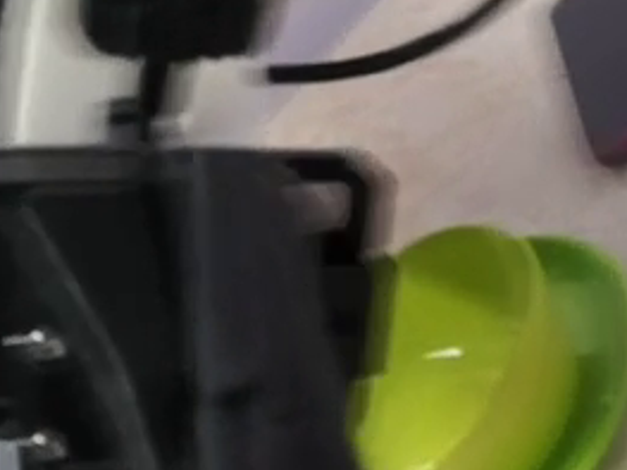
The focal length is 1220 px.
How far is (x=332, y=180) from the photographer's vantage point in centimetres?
24.9

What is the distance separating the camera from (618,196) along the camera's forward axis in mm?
456

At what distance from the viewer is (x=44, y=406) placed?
0.22 metres

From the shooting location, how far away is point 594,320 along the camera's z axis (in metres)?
0.41

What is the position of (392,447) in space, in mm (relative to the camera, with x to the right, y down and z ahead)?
(28, 75, 428)

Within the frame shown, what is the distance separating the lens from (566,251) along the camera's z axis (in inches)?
16.84

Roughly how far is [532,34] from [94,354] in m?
0.44

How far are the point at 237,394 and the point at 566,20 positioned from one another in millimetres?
497

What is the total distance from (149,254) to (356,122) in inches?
19.27

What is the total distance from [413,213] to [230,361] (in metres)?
0.48

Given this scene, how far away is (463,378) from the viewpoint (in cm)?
43.3

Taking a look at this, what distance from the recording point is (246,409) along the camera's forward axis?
0.08 m

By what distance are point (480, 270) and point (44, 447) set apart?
225mm

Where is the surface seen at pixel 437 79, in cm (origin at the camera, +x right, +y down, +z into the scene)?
(6.6, -8.2, 64.2)

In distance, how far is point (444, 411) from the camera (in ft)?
1.41

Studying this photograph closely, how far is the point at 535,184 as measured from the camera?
506 mm

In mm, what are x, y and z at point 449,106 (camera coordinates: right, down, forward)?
(68, -65, 611)
